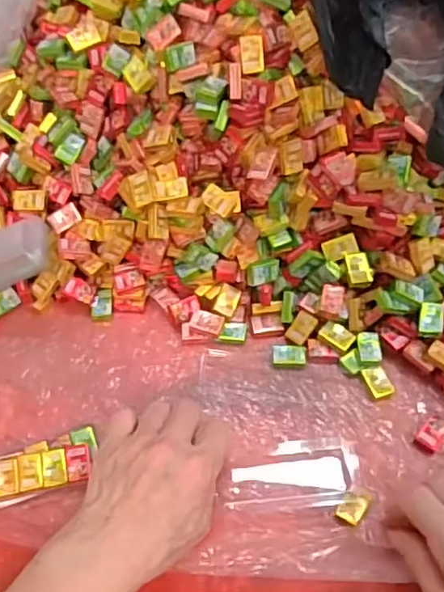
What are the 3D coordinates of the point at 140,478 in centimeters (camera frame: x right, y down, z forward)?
(-4.9, 10.9, 34.3)

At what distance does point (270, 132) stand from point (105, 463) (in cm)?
27.7

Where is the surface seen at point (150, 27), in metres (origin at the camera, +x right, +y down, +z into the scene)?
(-0.056, -0.210, 0.475)

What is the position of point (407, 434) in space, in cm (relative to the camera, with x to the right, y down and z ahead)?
(13.6, 10.2, 43.6)

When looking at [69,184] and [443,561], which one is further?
[69,184]

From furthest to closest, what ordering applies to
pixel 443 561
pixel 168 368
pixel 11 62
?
pixel 11 62 > pixel 168 368 > pixel 443 561

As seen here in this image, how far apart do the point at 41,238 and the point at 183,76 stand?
0.164 m

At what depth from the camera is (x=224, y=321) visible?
471 millimetres

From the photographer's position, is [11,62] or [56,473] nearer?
[56,473]

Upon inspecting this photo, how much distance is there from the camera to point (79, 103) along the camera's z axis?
0.489 m

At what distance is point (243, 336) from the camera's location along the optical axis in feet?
1.552

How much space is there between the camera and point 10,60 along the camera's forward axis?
1.756ft

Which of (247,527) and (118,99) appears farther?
(118,99)

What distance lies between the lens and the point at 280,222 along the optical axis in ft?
1.556

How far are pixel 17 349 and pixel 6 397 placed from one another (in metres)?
0.043

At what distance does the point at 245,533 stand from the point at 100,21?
1.359 ft

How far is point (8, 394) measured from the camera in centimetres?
45.3

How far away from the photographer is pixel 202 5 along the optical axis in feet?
1.589

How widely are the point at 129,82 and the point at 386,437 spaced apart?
335mm

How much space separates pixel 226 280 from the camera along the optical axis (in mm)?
484

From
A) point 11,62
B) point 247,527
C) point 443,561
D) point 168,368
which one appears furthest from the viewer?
point 11,62

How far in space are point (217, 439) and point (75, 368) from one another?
0.477 ft

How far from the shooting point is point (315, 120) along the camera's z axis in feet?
1.517
